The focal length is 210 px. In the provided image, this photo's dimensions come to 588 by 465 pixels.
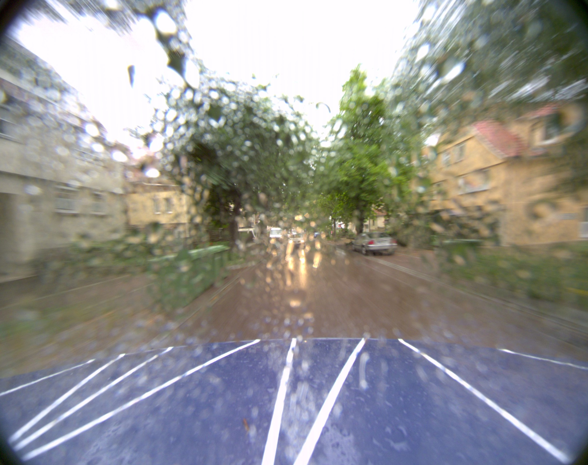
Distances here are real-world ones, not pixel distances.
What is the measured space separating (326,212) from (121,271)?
28307 millimetres

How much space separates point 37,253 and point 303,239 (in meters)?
19.7

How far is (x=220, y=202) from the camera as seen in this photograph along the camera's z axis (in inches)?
439

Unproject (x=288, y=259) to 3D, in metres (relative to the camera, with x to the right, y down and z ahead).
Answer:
(-0.41, 1.50, 12.72)

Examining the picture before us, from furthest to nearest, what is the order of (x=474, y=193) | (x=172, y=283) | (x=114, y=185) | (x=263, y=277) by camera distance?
(x=474, y=193)
(x=114, y=185)
(x=263, y=277)
(x=172, y=283)

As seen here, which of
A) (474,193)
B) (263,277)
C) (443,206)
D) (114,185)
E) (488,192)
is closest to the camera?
(263,277)

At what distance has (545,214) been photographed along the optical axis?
1235cm

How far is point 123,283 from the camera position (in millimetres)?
7307

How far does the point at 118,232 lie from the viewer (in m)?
12.3

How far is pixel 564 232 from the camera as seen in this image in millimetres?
12366

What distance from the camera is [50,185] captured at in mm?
8909

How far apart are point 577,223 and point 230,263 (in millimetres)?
20057

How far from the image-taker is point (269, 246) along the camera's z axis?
64.6 ft

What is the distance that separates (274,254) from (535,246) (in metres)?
16.3

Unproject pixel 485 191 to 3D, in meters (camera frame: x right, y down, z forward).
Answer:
(12.54, -2.85, 13.57)

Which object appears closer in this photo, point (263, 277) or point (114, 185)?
point (263, 277)

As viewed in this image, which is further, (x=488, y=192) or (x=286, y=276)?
(x=488, y=192)

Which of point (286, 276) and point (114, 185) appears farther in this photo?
point (114, 185)

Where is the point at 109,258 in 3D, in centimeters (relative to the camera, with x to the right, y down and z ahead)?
(-836, 104, 927)

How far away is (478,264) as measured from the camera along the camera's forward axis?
6.47m

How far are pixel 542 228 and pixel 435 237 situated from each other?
6.08 metres

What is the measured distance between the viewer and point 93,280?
7.78 metres

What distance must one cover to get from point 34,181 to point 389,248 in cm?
1286
